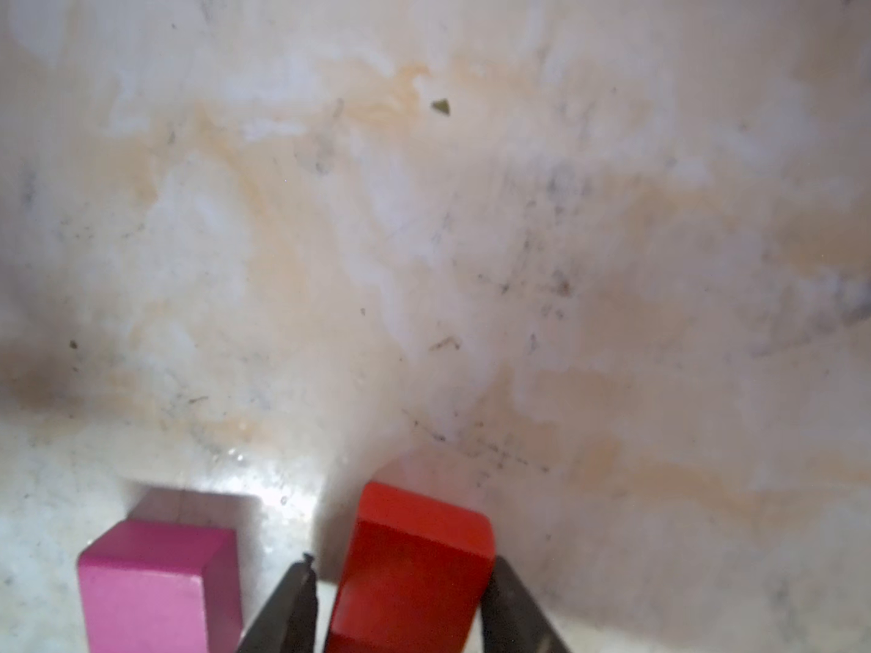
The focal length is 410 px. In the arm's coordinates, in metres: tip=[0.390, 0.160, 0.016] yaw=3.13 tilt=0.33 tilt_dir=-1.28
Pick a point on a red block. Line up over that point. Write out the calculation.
Red block: at (412, 636)
Spot straight below the gripper: (393, 596)
Gap right in the image ≈ 0.004 m
Gap up in the image ≈ -0.003 m
Image right, in the arm's axes = (cos(yaw), sin(yaw)) = (cos(3.13), sin(3.13)) = (-1.000, 0.012)
Image up, in the arm's axes = (-sin(yaw), cos(yaw)) = (-0.012, -1.000)
Move = gap right * image right + gap up * image up = 0.004 * (-1.000, 0.012) + (-0.003) * (-0.012, -1.000) = (-0.004, 0.003) m
Goal = tip + move = (0.390, 0.160) + (-0.004, 0.003) = (0.386, 0.163) m
Length of the move = sqrt((-0.004)^2 + 0.003^2) = 0.005 m
Lined up before moving (within 0.02 m)? 0.005 < 0.02, so yes
